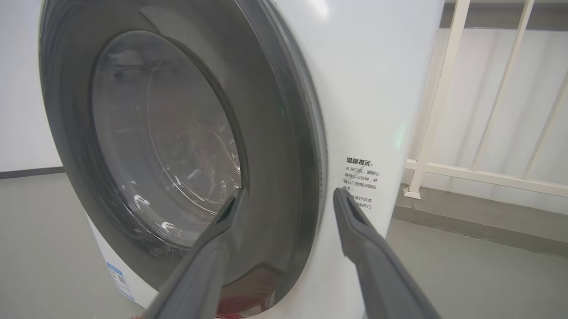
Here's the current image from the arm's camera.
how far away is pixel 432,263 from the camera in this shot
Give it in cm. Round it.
The camera is 71 centimeters from pixel 432,263.

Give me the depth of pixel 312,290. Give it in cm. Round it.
Roughly 26 centimeters.

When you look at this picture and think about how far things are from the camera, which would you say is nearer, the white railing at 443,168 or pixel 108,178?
Pixel 108,178 is closest.

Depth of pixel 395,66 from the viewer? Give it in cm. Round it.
Depth: 15 centimeters.

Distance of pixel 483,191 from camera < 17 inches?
nope

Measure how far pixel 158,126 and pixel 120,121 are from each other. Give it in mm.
Roughly 63 millimeters.

